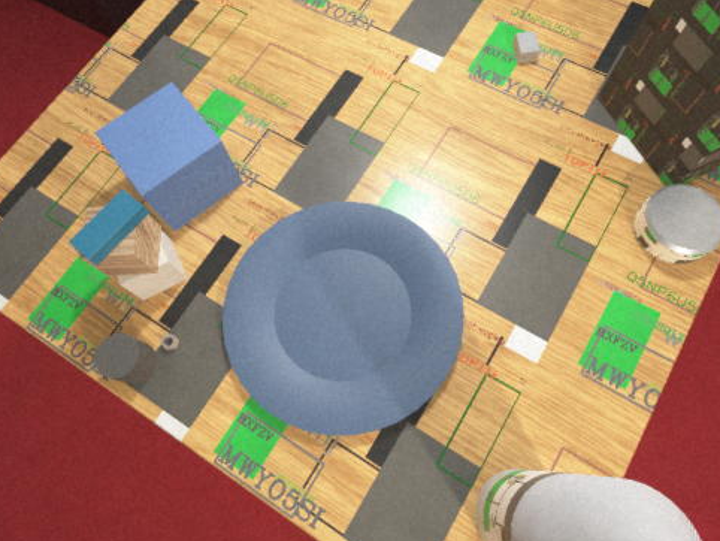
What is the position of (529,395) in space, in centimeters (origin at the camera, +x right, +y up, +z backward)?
(17.8, -13.2, -53.6)

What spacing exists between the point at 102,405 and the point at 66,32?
1.177 metres

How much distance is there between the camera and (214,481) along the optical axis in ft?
3.627

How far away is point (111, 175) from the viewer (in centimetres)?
65.7

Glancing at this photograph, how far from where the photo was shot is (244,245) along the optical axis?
613 mm

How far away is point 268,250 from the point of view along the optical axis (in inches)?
23.44

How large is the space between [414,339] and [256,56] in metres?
0.454

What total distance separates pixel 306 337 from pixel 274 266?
92 mm

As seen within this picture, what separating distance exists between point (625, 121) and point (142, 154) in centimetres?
56.6

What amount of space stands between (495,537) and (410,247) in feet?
1.006

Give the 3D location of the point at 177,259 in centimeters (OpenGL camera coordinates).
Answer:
(-21.7, 1.3, -59.5)

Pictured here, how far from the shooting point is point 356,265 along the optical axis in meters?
0.592

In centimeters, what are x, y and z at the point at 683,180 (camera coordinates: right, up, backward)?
(36.7, 10.2, -59.1)

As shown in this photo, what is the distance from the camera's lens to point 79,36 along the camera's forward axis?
157.6cm

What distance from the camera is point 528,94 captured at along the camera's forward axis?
26.23 inches

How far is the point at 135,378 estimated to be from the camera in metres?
0.542

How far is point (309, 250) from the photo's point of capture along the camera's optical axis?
600 millimetres
